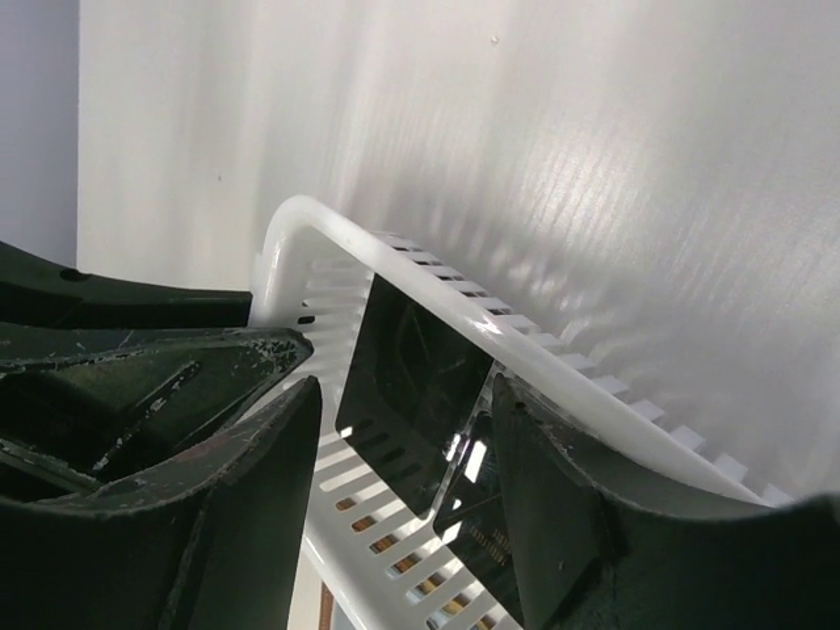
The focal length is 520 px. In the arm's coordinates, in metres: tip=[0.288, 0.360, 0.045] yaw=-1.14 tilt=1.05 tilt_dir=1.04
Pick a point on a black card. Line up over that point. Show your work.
Black card: at (407, 361)
Going straight down, the gripper lands at: (460, 378)
Gap right in the picture: about -0.025 m
Gap up in the picture: about 0.004 m
Picture right, in the arm's axes = (cos(yaw), sin(yaw)) = (cos(-1.14), sin(-1.14)) = (0.418, -0.909)
Picture up, in the arm's axes = (-sin(yaw), cos(yaw)) = (0.909, 0.418)
Move = gap right * picture right + gap up * picture up = -0.025 * (0.418, -0.909) + 0.004 * (0.909, 0.418) = (-0.007, 0.024) m
New position = tip + move = (0.288, 0.360) + (-0.007, 0.024) = (0.281, 0.384) m
Length of the move = sqrt((-0.007)^2 + 0.024^2) = 0.025 m
Lined up before moving (within 0.02 m)? 0.025 >= 0.02, so no
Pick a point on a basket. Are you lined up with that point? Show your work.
Basket: at (394, 269)
Going straight down, the gripper lands at: (460, 378)
Gap right in the picture: about 0.010 m (as if seen from straight overhead; perspective puts the point's pixel left of the landing spot)
Gap up in the picture: about 0.035 m
Picture right, in the arm's axes = (cos(yaw), sin(yaw)) = (cos(-1.14), sin(-1.14)) = (0.418, -0.909)
Picture up, in the arm's axes = (-sin(yaw), cos(yaw)) = (0.909, 0.418)
Move = gap right * picture right + gap up * picture up = 0.010 * (0.418, -0.909) + 0.035 * (0.909, 0.418) = (0.036, 0.006) m
New position = tip + move = (0.288, 0.360) + (0.036, 0.006) = (0.324, 0.366) m
Length of the move = sqrt(0.036^2 + 0.006^2) = 0.036 m
Lined up (within 0.02 m)? 0.036 >= 0.02, so no
